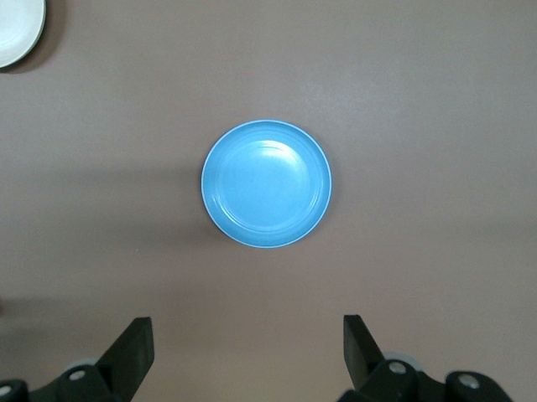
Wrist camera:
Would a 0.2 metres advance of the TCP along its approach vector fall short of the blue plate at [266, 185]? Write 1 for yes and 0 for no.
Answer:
1
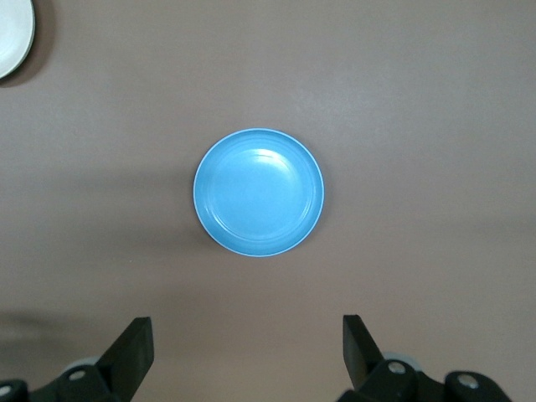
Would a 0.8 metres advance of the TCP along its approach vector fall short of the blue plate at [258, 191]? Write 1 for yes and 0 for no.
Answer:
0
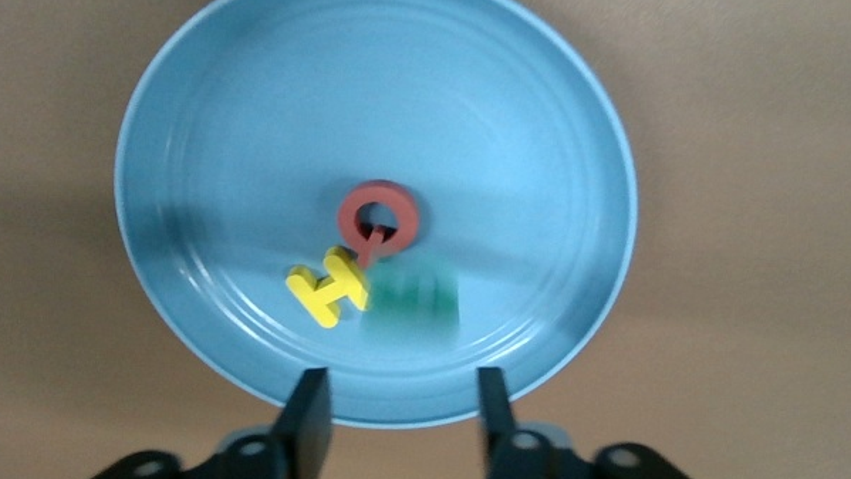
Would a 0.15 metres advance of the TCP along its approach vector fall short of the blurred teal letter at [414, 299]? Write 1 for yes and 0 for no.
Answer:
0
